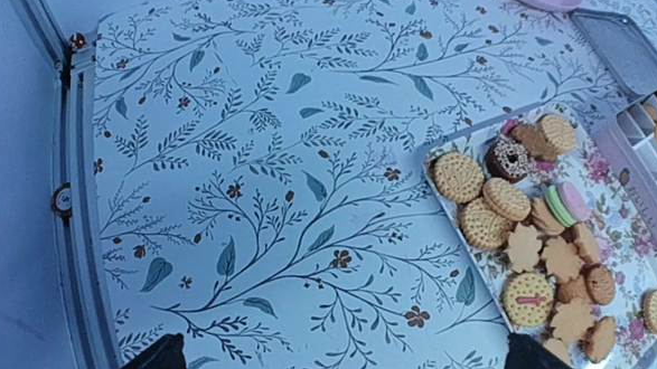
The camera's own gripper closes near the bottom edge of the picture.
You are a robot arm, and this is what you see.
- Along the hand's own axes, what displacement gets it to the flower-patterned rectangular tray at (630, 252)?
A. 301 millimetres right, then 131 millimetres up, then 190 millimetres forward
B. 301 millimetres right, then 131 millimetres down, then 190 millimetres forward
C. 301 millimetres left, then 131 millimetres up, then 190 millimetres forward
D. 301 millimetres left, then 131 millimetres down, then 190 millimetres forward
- B
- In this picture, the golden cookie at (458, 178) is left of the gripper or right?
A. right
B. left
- A
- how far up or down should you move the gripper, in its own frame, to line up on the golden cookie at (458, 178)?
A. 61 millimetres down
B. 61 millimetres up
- A
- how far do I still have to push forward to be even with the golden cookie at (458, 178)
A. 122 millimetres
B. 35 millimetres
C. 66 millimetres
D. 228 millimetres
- D
